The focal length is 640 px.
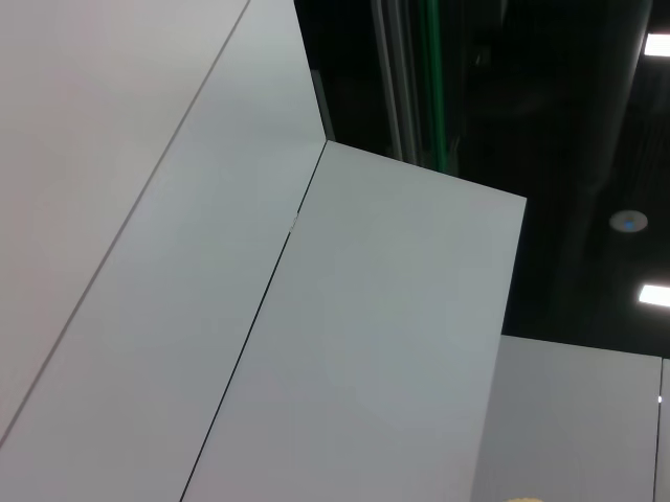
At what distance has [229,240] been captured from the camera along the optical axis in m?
0.814

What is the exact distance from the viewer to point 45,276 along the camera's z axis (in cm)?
54.5

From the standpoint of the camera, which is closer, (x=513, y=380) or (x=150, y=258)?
(x=150, y=258)

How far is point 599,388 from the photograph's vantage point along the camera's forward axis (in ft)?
5.104

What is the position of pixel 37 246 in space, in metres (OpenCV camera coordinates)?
(-0.239, -0.006, 0.530)

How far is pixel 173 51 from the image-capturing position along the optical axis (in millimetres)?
640

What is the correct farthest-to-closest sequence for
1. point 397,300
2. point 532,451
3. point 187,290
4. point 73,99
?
point 532,451
point 397,300
point 187,290
point 73,99

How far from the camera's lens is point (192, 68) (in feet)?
2.210

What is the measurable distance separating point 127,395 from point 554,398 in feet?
3.849

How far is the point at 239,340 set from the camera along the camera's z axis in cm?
89.2

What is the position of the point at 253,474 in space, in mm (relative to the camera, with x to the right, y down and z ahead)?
(-97, 289, 839)

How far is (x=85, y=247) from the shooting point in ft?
1.905

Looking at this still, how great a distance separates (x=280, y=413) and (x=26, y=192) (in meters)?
0.485

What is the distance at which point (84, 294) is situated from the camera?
59.2cm

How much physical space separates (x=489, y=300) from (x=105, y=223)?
59.7cm

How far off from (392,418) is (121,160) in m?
0.509

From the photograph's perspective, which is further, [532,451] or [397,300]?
[532,451]

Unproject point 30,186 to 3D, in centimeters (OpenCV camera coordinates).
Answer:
(-23.6, -5.4, 51.3)

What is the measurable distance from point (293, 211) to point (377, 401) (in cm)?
31.0

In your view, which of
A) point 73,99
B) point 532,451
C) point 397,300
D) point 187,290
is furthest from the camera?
point 532,451

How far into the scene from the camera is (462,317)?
95.8 cm

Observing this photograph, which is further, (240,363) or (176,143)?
(240,363)

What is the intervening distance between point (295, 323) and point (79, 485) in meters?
0.383
